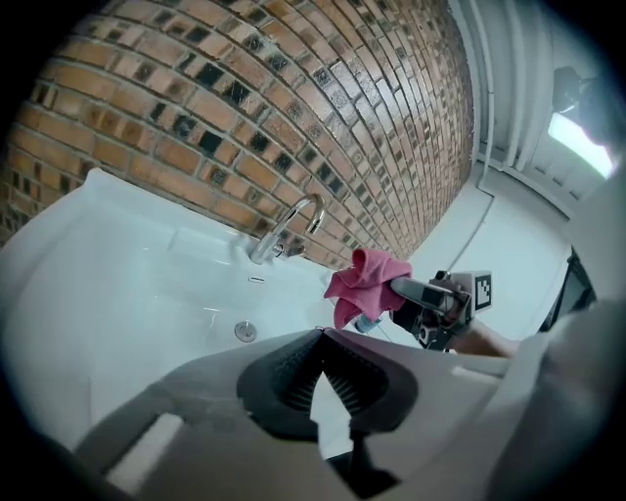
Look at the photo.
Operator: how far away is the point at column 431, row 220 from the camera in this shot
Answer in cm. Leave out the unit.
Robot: 105.6
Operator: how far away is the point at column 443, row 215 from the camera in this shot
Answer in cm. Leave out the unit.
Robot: 115.1
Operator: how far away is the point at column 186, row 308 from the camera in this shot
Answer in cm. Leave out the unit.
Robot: 25.2
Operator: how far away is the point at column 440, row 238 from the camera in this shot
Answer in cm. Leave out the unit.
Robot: 113.5
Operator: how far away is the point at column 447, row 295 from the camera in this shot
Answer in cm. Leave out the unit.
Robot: 16.3
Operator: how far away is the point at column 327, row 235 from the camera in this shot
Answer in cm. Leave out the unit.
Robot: 60.2
